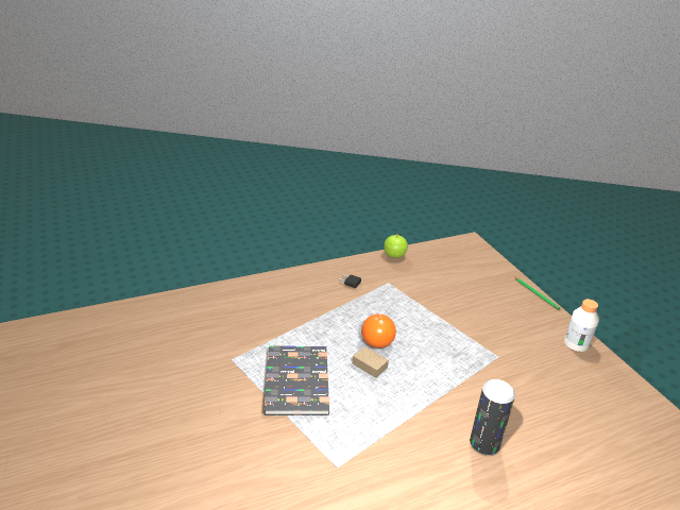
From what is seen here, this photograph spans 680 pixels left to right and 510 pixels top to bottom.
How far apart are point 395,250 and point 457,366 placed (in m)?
0.388

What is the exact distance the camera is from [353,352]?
1.242 metres

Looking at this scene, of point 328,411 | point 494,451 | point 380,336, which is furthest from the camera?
point 380,336

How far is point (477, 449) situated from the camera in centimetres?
103.8

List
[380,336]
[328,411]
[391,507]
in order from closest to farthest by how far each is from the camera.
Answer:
[391,507]
[328,411]
[380,336]

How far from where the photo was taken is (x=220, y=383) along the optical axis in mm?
1151

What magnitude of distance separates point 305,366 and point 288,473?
9.39 inches

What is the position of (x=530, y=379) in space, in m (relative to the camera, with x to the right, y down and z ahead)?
(0.379, 0.248, 1.201)

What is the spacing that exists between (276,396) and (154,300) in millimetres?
417

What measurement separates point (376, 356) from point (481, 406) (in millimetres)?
265

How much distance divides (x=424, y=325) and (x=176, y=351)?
526 mm

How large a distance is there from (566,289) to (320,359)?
66.40 inches

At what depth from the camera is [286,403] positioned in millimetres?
1098

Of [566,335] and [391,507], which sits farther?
[566,335]

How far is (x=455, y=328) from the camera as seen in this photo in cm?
132.1

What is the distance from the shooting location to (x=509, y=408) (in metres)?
0.981

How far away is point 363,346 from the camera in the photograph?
1.224 metres

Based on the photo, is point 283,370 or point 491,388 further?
point 283,370

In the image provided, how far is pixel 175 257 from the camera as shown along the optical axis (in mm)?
2609

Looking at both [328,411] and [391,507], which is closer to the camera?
[391,507]

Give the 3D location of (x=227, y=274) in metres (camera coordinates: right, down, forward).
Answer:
(-0.468, 0.082, 2.523)

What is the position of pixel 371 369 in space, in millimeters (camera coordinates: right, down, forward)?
(61, 223, 1179)

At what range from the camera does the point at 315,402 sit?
3.621 ft
